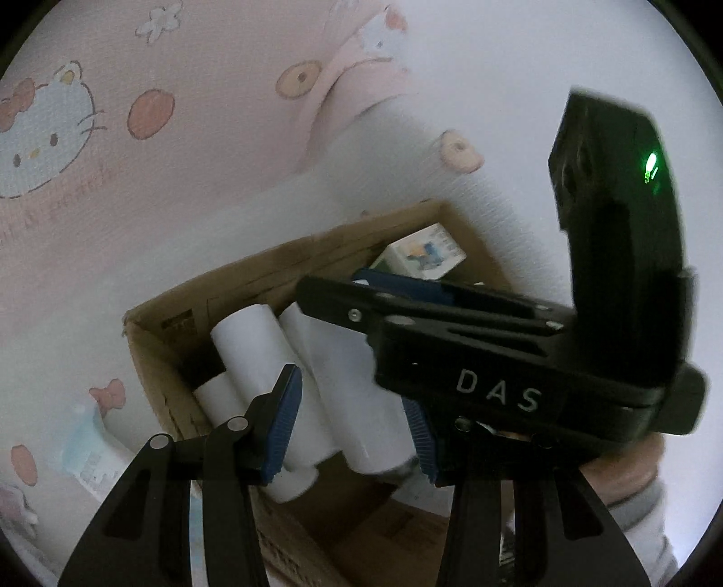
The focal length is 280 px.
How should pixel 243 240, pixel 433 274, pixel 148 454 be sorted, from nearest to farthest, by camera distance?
1. pixel 148 454
2. pixel 433 274
3. pixel 243 240

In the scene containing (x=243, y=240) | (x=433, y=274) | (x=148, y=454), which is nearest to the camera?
(x=148, y=454)

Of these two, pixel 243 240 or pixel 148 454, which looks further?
pixel 243 240

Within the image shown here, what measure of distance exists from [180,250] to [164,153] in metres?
0.135

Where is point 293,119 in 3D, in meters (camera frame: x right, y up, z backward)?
(-0.096, 0.265, -0.331)

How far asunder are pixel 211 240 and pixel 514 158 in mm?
402

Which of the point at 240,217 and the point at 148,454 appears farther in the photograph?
the point at 240,217

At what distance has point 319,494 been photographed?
0.242 meters

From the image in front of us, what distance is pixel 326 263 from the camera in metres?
0.206

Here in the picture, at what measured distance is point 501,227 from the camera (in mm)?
256

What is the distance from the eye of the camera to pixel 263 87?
26.9 centimetres

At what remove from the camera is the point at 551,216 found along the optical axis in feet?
0.801

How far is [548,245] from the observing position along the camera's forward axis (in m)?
0.243

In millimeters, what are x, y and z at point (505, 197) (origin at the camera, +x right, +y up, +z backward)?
(157, 112, -254)

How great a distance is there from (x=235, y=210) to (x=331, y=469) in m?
0.368

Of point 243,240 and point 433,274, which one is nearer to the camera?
point 433,274

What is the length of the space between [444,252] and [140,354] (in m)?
0.257

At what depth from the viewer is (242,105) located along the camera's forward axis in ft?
0.897

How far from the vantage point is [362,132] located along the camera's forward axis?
0.315m

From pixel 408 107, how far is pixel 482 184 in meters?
0.134

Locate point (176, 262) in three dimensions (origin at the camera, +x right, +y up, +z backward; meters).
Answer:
(-0.239, 0.053, -0.303)

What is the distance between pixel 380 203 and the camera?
0.349m

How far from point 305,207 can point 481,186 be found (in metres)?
0.260
